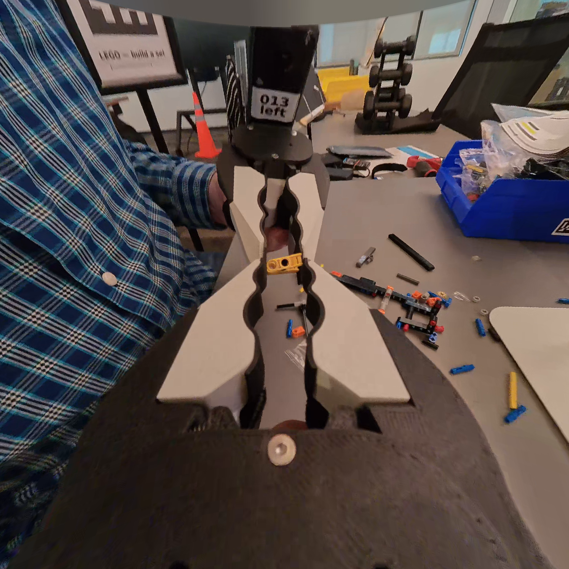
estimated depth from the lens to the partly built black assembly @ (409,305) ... 30.2 centimeters
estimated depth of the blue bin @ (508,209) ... 36.3 centimeters
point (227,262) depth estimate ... 40.9 centimeters
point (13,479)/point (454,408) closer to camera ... point (454,408)
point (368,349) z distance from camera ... 7.7 centimeters
